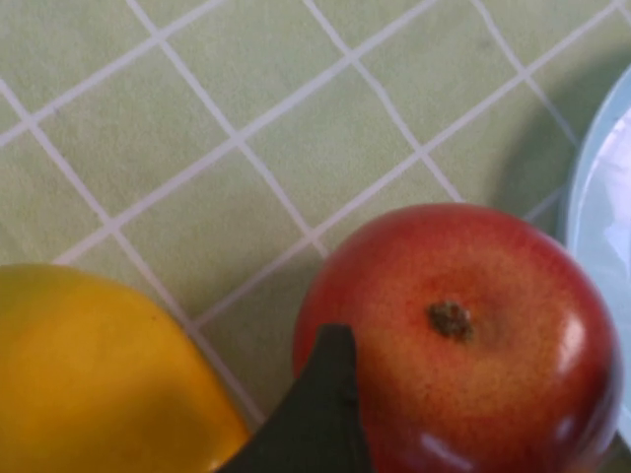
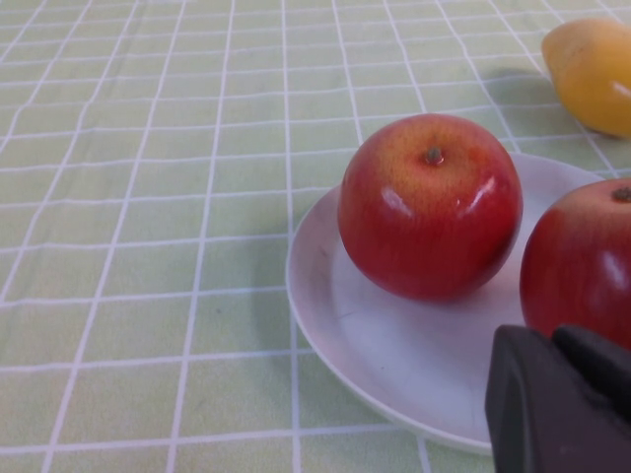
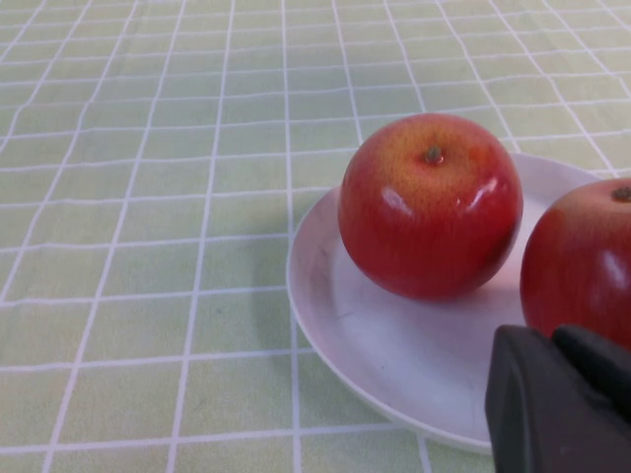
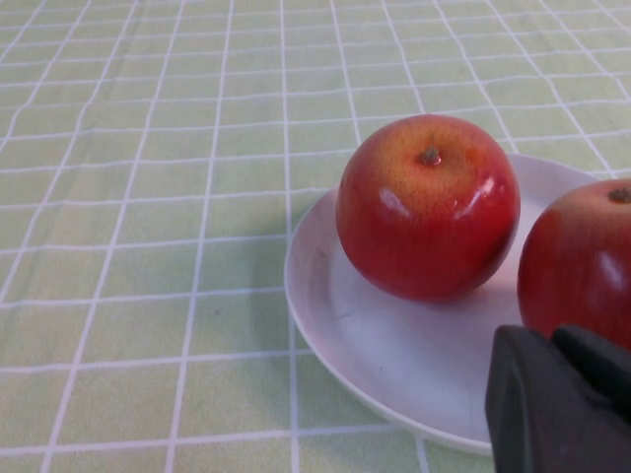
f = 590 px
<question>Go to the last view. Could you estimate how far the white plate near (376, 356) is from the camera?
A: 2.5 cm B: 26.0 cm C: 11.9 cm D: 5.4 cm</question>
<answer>B</answer>
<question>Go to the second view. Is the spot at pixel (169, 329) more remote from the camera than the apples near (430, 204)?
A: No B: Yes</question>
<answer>B</answer>
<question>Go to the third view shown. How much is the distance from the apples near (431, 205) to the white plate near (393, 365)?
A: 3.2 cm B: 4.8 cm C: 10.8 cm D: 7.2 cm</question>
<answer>D</answer>
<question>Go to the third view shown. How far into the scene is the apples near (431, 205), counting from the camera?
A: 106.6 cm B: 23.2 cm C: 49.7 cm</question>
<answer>B</answer>
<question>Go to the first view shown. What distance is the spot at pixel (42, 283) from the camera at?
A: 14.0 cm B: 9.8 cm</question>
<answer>A</answer>
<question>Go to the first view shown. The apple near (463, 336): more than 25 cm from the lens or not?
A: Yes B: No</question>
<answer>B</answer>
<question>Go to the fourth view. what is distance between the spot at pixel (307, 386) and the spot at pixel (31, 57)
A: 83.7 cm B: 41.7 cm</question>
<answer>B</answer>
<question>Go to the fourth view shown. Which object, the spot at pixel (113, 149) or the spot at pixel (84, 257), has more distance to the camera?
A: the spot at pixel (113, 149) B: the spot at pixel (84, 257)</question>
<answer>A</answer>
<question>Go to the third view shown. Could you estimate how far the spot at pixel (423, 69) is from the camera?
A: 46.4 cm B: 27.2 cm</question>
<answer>A</answer>
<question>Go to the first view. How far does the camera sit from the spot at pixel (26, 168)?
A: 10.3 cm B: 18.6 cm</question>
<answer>B</answer>
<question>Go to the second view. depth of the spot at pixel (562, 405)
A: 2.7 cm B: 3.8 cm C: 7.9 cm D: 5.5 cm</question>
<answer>C</answer>
